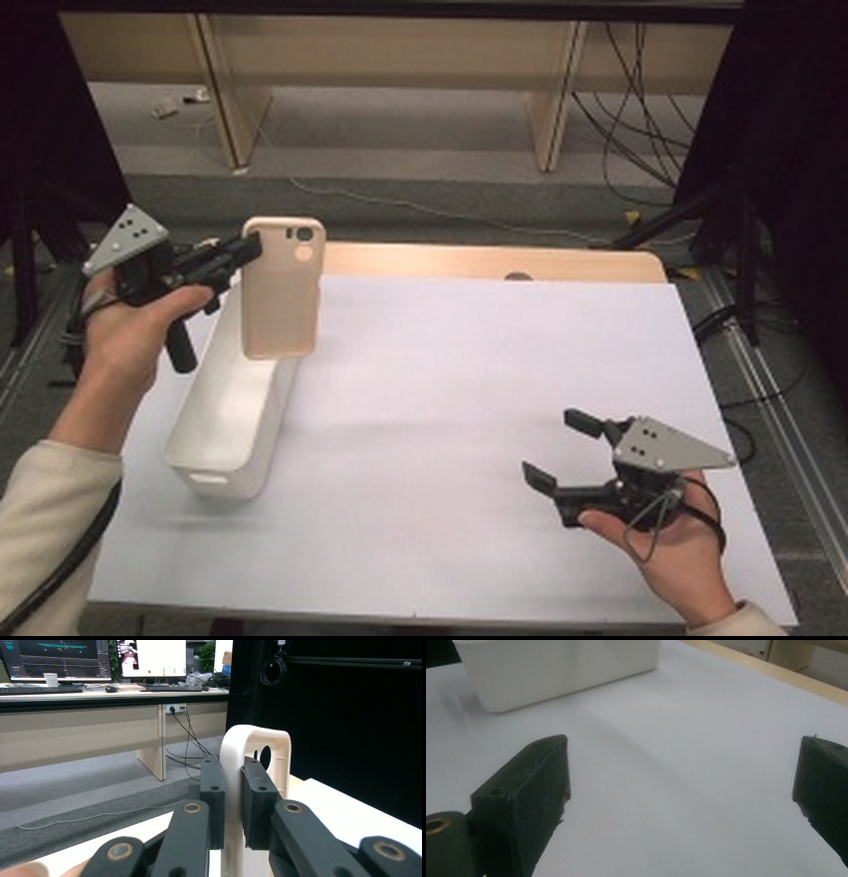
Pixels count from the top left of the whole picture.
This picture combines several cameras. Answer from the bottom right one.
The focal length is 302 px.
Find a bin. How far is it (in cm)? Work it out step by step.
Position in the image: (562, 649)
Endpoints: (467, 667), (658, 641)
Apparent span = sqrt((658 - 467)^2 + (667 - 641)^2) = 193 px
True span: about 25.2 cm
Distance from the camera = focal length * true span / apparent span = 302 * 25.2 / 193 = 39.4 cm
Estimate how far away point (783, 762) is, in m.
0.305
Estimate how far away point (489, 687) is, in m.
0.345
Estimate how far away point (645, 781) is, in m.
0.281
